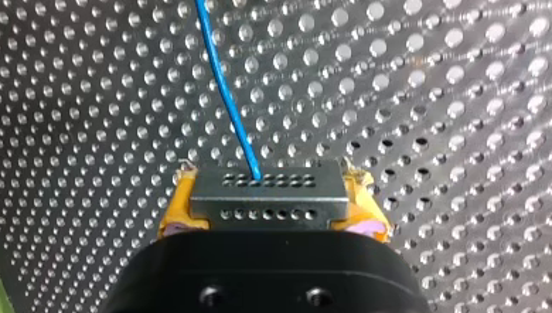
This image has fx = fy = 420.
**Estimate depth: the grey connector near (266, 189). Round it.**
12cm

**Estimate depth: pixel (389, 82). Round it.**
25cm

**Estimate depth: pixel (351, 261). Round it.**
8cm

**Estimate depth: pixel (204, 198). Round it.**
11cm

